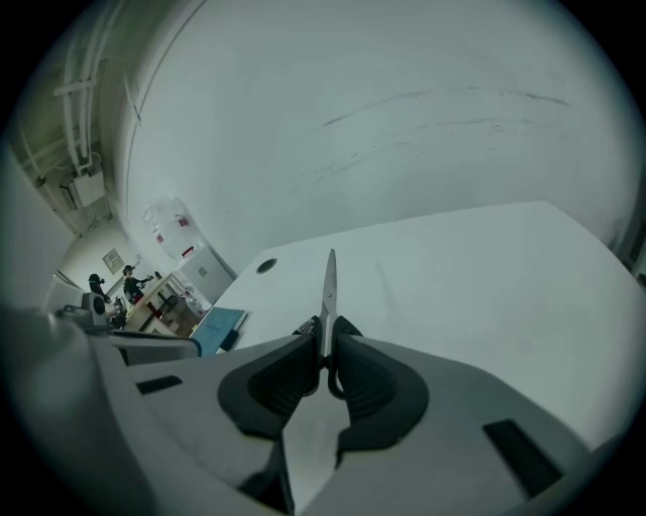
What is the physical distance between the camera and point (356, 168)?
46.8cm

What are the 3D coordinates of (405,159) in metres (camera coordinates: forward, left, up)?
(0.402, -0.256, 0.316)

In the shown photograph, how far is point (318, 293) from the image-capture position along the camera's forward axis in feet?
0.824

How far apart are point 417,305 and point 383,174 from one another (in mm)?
452

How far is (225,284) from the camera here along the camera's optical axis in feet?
3.628

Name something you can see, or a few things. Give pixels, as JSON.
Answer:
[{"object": "scissors", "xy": [329, 292]}]

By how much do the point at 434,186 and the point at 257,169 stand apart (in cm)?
68.3

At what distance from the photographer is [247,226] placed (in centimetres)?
77.5

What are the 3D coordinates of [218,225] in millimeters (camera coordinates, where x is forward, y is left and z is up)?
(850, 679, 215)

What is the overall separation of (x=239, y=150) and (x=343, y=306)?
74.1 cm

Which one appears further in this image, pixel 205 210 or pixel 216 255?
pixel 216 255

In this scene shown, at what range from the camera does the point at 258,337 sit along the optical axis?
217mm

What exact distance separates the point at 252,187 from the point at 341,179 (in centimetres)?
41.1

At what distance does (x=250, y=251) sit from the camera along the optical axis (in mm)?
892

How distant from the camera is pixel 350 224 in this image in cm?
59.6

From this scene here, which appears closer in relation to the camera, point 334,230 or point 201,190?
point 334,230

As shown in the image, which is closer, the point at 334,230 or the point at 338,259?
the point at 338,259

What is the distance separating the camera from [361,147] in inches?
16.63
